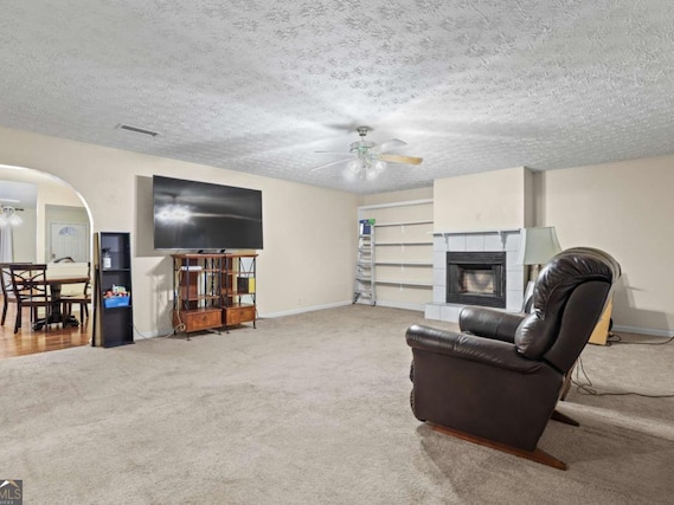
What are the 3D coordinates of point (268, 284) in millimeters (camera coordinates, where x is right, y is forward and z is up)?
(-1211, 6437, -560)

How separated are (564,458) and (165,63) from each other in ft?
11.5

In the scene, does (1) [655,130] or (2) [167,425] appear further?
(1) [655,130]

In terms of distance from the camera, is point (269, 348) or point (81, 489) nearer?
point (81, 489)

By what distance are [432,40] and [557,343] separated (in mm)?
1921

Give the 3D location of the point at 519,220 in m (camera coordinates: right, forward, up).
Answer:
(2.81, 5.81, 0.49)

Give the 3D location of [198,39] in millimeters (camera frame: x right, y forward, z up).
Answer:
(-873, 2294, 1338)

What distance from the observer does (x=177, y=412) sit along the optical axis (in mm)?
2553

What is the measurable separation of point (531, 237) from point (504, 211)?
5.34 ft

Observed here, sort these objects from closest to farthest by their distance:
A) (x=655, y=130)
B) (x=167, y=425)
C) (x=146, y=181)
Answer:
1. (x=167, y=425)
2. (x=655, y=130)
3. (x=146, y=181)

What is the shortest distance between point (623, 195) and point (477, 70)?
13.7 feet

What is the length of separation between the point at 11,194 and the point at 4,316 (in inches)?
175

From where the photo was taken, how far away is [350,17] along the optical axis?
2.10 metres

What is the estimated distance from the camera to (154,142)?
440 centimetres

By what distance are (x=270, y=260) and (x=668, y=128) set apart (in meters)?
5.49

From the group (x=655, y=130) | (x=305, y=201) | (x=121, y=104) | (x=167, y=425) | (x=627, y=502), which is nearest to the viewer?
(x=627, y=502)

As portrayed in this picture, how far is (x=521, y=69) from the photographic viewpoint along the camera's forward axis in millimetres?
2744

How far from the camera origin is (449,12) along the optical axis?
2.08m

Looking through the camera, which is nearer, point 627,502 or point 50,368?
point 627,502

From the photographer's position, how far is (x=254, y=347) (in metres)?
4.37

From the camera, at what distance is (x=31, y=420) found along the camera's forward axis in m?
2.40

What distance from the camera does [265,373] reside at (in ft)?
11.2

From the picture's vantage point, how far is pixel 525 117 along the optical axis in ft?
12.3
